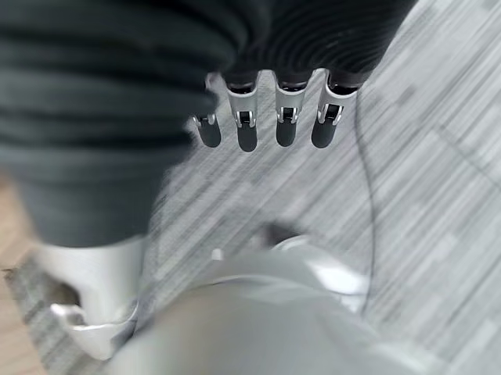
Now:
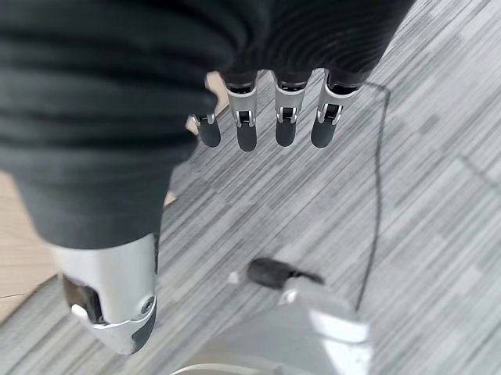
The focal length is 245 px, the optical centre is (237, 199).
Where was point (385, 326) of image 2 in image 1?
[367, 294]
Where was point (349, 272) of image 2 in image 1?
[331, 244]
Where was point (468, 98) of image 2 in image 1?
[443, 70]
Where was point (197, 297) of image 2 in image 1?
[180, 276]
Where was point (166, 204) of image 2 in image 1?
hidden
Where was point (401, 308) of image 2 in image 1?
[382, 277]
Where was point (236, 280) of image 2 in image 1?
[219, 257]
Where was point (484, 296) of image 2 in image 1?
[460, 261]
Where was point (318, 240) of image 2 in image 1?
[300, 214]
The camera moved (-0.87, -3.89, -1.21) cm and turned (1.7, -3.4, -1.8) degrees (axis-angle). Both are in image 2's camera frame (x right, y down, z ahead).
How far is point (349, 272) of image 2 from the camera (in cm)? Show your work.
In image 1: (331, 244)
Lens distortion: small
Corrected for the turn = (331, 244) rotated by (-1.7, 3.4, 1.8) degrees = (347, 256)
Shift in y = 256 - 272 = -16 px
Pixels from centre = 256 - 199 = 57 px
Depth = (focal length * move down - pixels from centre * move ahead) / shift = (245 * (-3.89) - 57 * (-1.21)) / (-16) = (-953.05 - (-68.97)) / (-16) = -884.08 / (-16) = 55.3 cm
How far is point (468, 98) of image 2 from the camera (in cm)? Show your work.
In image 1: (443, 70)
Lens distortion: small
Corrected for the turn = (443, 70) rotated by (-1.7, 3.4, 1.8) degrees = (470, 79)
Shift in y = 79 - 98 = -19 px
Pixels from centre = 79 - 199 = -120 px
Depth = (focal length * move down - pixels from centre * move ahead) / shift = (245 * (-3.89) - (-120) * (-1.21)) / (-19) = (-953.05 - 145.2) / (-19) = -1098.25 / (-19) = 57.8 cm
